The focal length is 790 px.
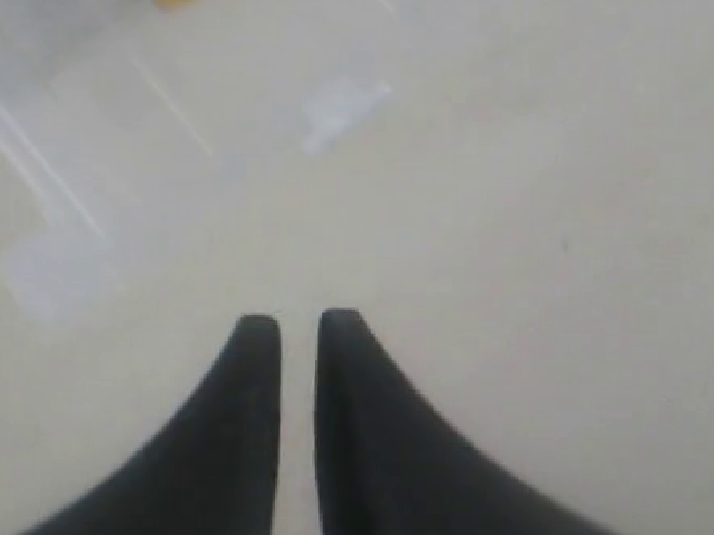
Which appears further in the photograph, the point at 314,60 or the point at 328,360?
the point at 314,60

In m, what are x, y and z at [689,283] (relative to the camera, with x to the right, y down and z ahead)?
(0.143, 0.006, 0.359)

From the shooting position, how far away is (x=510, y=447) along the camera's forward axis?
0.358 m

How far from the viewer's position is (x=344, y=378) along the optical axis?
0.103 m

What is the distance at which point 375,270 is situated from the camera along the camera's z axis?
0.368 meters

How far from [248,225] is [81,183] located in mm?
87

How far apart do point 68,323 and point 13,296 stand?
0.032 m

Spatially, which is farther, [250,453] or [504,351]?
[504,351]

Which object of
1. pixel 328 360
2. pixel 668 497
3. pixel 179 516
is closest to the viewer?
pixel 179 516

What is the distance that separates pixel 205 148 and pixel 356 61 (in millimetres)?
84

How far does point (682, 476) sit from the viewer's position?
353 millimetres

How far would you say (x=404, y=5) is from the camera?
37.9cm

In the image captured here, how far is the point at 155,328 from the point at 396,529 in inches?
12.54

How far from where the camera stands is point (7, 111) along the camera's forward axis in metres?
0.387

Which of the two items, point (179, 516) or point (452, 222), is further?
point (452, 222)

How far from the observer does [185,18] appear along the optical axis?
0.385 meters

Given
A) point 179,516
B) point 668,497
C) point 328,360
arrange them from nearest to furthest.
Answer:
point 179,516 → point 328,360 → point 668,497

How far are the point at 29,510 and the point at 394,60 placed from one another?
273 mm

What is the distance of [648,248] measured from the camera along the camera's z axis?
0.362m

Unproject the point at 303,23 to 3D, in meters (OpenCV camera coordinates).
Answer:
(-0.026, -0.120, 0.382)

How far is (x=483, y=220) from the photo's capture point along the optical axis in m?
0.367

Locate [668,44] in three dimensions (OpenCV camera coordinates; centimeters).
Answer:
(14.0, -10.2, 36.9)

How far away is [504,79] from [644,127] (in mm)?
65
